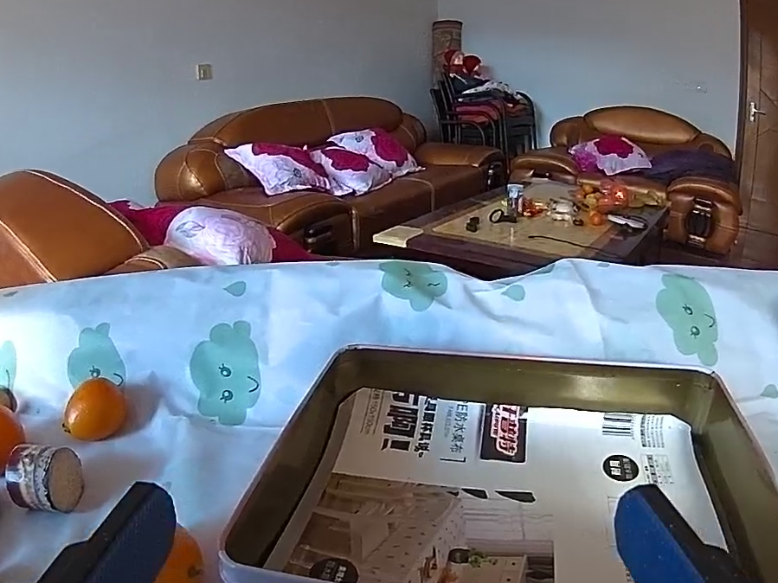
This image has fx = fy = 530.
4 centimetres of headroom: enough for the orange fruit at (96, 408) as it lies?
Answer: Yes
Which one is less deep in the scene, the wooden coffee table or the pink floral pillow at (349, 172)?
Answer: The wooden coffee table
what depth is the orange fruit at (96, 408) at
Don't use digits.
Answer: Twenty-seven centimetres
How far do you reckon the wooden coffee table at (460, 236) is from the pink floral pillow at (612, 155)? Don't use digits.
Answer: Two hundred seven centimetres
